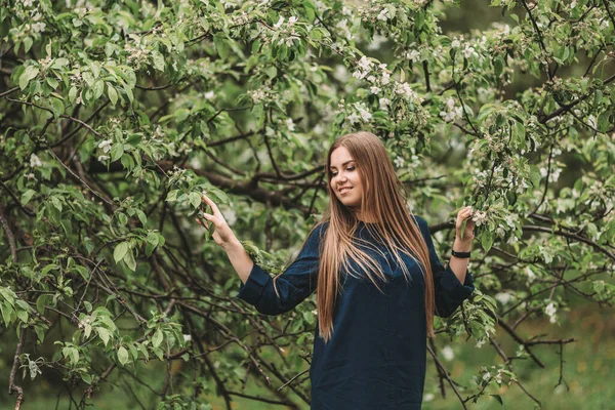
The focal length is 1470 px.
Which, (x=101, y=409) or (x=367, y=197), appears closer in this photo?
(x=367, y=197)

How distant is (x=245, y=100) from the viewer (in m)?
6.45

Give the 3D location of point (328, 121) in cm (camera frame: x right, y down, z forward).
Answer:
(13, -50, 881)

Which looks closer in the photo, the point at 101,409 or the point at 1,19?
the point at 1,19

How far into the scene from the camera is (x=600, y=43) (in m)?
5.48

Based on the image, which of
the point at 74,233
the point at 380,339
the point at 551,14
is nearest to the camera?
the point at 380,339

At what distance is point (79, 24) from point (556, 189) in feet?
32.4

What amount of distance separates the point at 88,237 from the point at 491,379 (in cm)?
227

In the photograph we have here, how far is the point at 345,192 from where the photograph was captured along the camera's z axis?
4.79 m

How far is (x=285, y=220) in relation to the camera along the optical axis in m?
7.73

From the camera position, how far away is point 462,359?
53.8 feet

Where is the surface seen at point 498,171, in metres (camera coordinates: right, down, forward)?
(0.64, -0.11, 4.93)

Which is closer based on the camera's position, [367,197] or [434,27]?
[367,197]

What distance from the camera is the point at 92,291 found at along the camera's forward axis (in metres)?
7.15

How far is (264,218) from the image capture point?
7.94m

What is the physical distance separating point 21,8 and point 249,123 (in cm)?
677

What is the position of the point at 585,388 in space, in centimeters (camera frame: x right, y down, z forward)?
(254, 168, 1345)

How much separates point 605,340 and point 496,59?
11.2 meters

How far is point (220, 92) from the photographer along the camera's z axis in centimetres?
739

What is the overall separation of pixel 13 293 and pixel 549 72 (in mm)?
2372

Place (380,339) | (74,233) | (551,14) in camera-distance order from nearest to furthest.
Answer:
1. (380,339)
2. (551,14)
3. (74,233)

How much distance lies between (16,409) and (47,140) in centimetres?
219

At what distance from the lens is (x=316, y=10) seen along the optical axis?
19.8 ft
